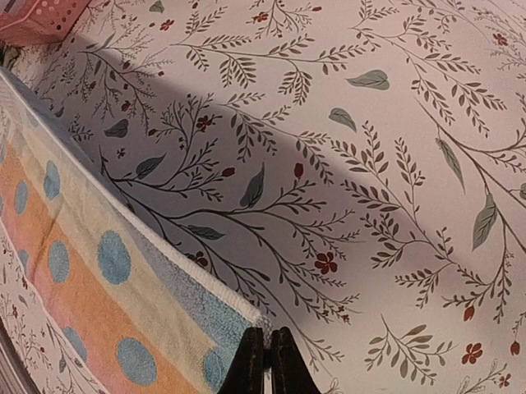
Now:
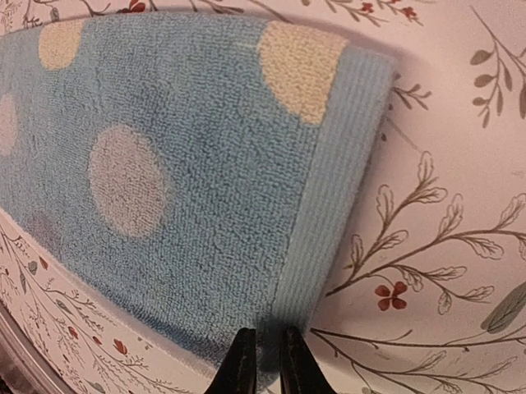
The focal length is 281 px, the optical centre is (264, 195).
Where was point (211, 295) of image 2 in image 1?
out of view
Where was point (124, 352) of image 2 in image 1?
out of view
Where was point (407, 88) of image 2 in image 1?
[333, 352]
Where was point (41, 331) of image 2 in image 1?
out of view
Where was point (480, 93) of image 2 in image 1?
[370, 356]
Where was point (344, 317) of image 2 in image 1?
out of view
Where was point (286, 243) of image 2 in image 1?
out of view
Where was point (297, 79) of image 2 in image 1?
hidden
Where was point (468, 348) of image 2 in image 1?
out of view
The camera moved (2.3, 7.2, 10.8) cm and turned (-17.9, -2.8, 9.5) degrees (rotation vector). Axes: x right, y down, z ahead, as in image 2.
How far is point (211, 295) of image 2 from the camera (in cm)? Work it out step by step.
In image 1: out of view, so can't triangulate
Depth by eye ≈ 9.9 cm
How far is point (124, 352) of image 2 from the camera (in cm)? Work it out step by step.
In image 1: out of view, so can't triangulate
Depth by eye ≈ 13.5 cm
